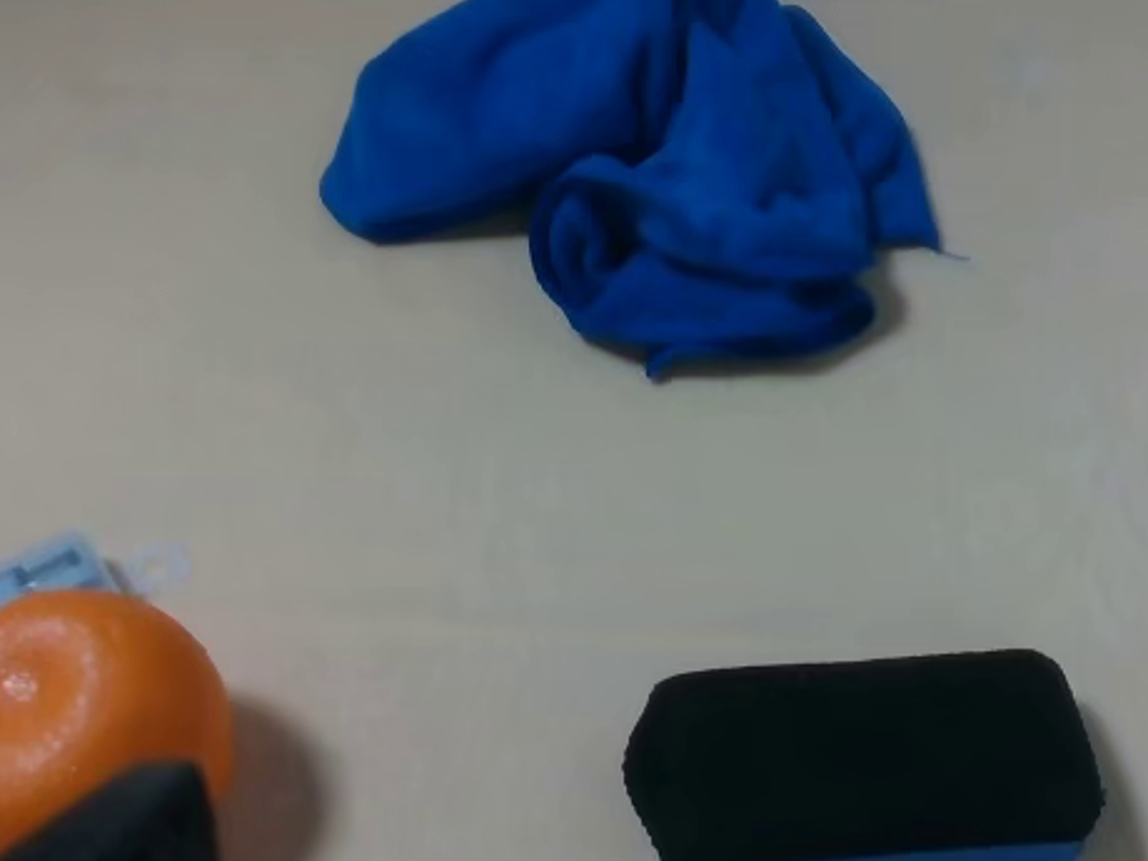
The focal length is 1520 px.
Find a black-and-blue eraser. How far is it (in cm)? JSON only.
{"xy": [867, 772], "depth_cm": 39.1}
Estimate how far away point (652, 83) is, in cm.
54.3
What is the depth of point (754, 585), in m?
0.457
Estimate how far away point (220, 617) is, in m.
0.447
